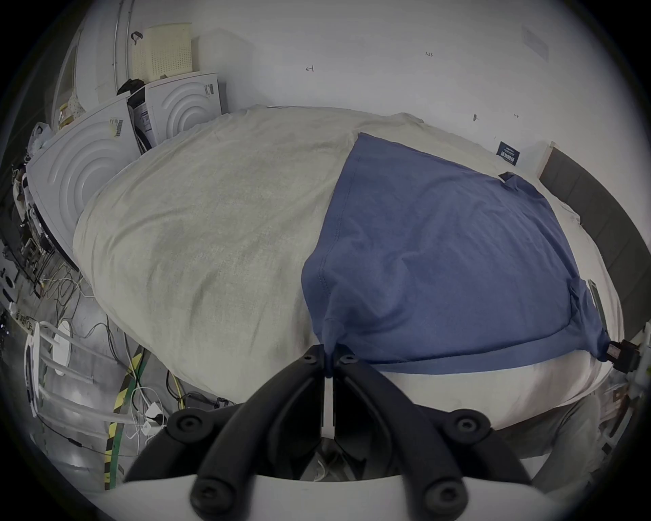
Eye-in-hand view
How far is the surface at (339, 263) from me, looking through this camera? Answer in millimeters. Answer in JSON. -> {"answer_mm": 166}
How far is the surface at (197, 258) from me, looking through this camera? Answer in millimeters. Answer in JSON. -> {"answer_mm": 171}
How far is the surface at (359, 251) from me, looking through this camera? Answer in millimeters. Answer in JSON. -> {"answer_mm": 180}
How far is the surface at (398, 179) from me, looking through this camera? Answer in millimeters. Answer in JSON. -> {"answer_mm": 279}
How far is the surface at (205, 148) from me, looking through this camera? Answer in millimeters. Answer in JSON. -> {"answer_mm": 380}
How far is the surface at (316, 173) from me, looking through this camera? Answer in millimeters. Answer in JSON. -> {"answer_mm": 276}
